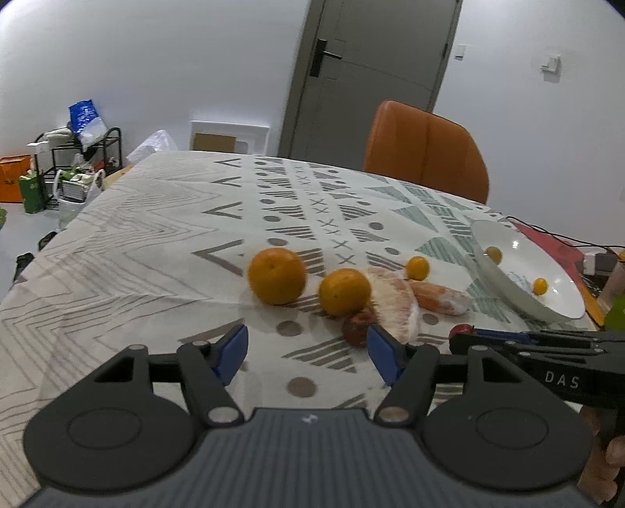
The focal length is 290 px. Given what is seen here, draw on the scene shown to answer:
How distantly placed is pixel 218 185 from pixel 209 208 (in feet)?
0.21

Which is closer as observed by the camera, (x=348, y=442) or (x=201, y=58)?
(x=348, y=442)

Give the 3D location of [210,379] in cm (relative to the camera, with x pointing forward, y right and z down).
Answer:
(7.4, -2.8, 3.3)

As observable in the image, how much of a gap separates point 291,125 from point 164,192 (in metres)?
1.39

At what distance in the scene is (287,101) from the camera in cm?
143.2

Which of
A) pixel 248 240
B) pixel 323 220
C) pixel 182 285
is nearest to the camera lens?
pixel 182 285

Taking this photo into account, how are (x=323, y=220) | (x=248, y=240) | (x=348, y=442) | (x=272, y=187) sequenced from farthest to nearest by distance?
1. (x=272, y=187)
2. (x=323, y=220)
3. (x=248, y=240)
4. (x=348, y=442)

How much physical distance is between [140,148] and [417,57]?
1651 mm

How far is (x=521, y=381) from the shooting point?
65mm

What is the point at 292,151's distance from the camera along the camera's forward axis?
1.61 meters

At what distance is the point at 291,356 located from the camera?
178 mm

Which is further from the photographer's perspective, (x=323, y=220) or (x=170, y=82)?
(x=170, y=82)

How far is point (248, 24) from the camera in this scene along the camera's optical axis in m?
1.14

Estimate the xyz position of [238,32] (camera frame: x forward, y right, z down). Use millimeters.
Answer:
(1156, -379, -1213)

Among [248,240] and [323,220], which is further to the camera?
[323,220]

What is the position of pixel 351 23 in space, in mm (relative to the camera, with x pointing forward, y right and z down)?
(1182, 230, -1301)

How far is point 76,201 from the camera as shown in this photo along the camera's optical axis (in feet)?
3.72

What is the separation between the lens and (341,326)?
0.682ft

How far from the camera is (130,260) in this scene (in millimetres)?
206

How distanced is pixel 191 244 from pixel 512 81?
4.724ft

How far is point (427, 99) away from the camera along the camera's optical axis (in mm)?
1484

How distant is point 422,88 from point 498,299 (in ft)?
5.46

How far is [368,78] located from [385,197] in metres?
1.36
